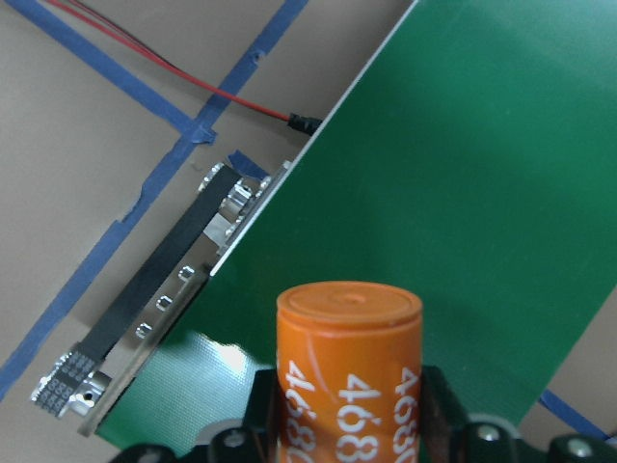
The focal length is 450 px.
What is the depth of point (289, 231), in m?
0.179
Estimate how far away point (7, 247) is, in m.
0.229
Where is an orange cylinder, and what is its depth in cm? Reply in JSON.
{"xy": [348, 335], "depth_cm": 12.9}
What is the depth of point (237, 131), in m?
0.244
